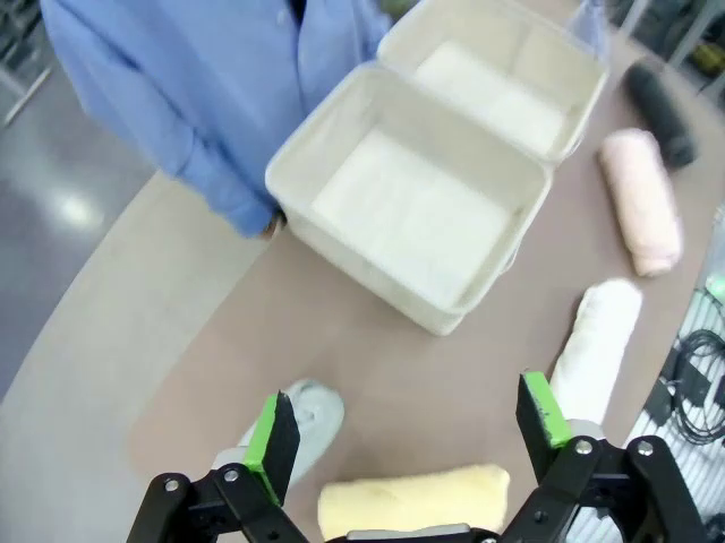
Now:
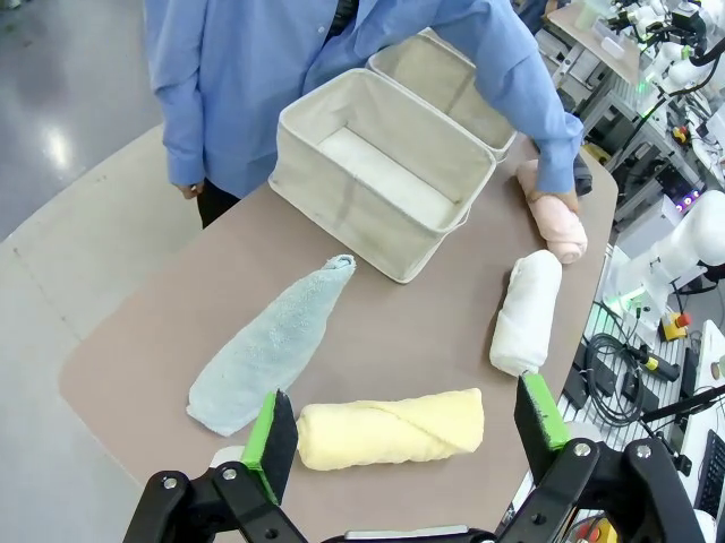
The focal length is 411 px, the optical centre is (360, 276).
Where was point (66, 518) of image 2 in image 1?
hidden
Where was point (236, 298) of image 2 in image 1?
[264, 366]
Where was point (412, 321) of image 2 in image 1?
[453, 376]
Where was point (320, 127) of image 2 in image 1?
[334, 146]
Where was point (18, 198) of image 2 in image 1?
[103, 197]
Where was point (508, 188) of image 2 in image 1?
[590, 169]
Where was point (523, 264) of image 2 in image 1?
[593, 298]
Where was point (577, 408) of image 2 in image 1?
[658, 425]
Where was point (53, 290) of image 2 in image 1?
[150, 281]
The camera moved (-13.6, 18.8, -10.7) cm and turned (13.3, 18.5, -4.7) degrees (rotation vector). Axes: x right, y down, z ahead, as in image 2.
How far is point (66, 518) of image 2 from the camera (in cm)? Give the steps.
Same point in image 1: hidden, so can't triangulate
Depth by eye ≈ 90.5 cm
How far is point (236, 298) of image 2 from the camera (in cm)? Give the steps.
Same point in image 1: (264, 366)
Lens distortion: small
Without the rotation = (264, 366) rotated by (-13.3, -18.5, 4.7) degrees = (75, 481)
Disparity in y = 481 - 298 = 183 px
Pixels from centre = 481 - 276 = 205 px
Depth = (focal length * move down - pixels from centre * move ahead) / disparity = (411 * 18.8 - 205 * (-10.7)) / 183 = (7726.8 - (-2193.5)) / 183 = 9920.3 / 183 = 54.2 cm
